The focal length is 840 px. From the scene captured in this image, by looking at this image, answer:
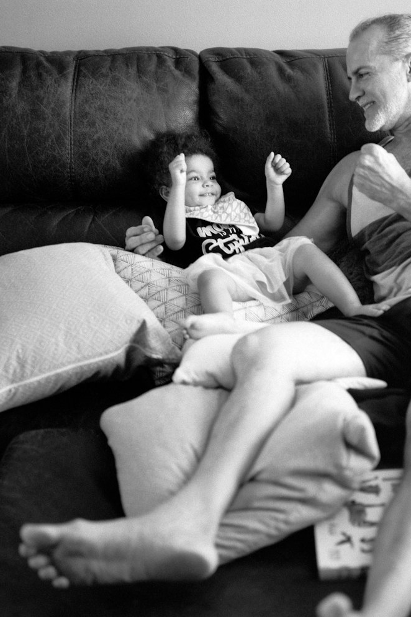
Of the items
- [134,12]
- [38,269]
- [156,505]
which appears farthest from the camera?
[134,12]

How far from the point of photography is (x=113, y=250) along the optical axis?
2.04m

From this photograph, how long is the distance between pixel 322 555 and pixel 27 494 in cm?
47

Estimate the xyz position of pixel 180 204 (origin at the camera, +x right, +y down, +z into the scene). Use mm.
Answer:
(-62, -259, 2097)

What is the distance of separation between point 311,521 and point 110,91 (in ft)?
4.54

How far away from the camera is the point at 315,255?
1916 millimetres

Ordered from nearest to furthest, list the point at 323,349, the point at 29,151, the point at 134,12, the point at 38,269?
the point at 323,349, the point at 38,269, the point at 29,151, the point at 134,12

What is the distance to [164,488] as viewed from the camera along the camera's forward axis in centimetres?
124

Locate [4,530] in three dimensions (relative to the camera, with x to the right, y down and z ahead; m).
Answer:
(-0.30, 0.33, 1.26)

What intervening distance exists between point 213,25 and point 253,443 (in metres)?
1.72

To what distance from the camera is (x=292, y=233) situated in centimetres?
209

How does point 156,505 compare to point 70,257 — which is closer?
point 156,505

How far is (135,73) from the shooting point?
7.30 ft

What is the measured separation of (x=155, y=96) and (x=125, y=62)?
132 millimetres

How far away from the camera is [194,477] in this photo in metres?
1.22

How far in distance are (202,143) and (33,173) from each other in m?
0.44

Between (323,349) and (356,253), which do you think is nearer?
(323,349)

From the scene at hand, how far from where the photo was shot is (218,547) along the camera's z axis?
3.83 feet

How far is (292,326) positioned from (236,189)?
0.82 metres

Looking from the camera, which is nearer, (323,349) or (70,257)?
(323,349)

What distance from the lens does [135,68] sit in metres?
2.23

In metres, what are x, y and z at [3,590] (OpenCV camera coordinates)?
(-0.27, 0.38, 1.16)

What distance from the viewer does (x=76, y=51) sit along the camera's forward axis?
2.34 m
